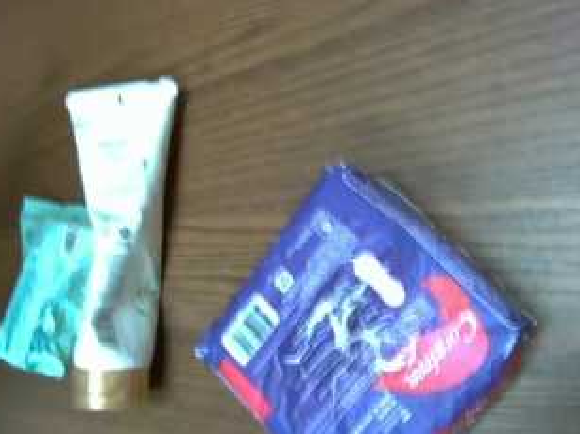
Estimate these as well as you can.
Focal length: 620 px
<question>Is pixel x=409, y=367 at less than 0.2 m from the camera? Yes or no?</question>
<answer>No</answer>
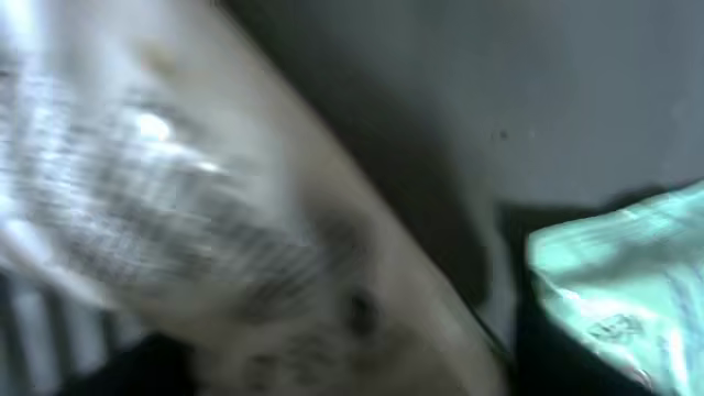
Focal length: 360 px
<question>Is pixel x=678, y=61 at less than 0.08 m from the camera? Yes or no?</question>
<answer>No</answer>
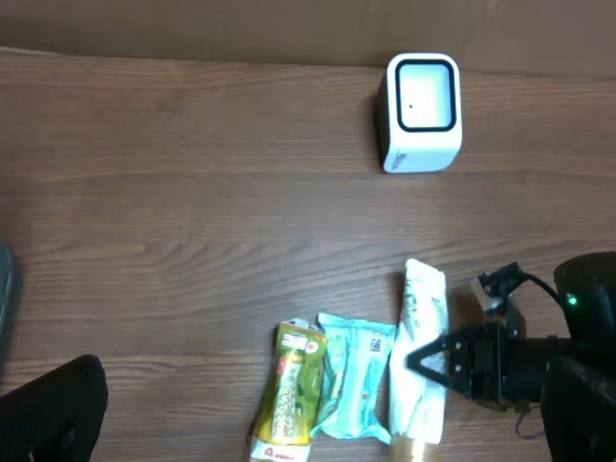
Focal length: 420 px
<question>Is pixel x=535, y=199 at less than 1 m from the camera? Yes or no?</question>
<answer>Yes</answer>
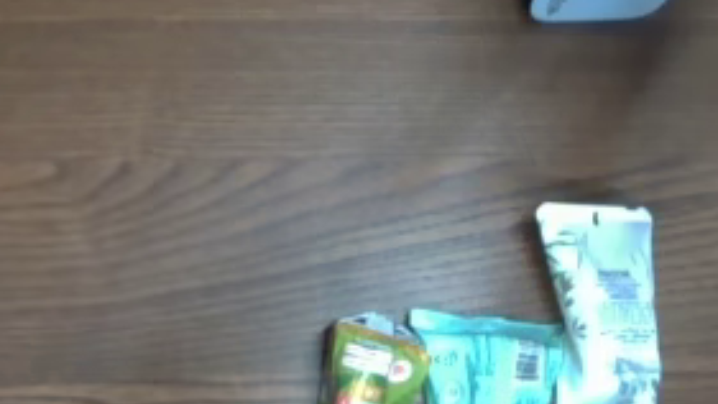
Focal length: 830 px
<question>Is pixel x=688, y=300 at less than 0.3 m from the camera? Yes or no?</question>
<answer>No</answer>
